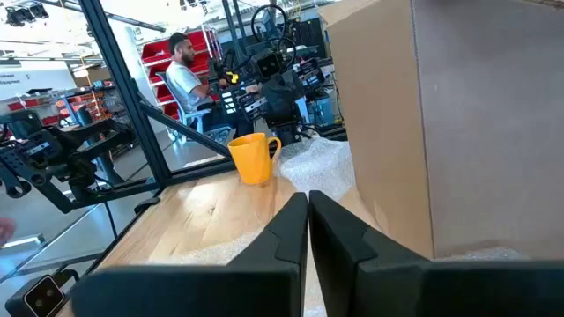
jaws-to-tall cardboard box near [449, 65] translation:
0.093 m to the right / 0.049 m up / 0.089 m forward
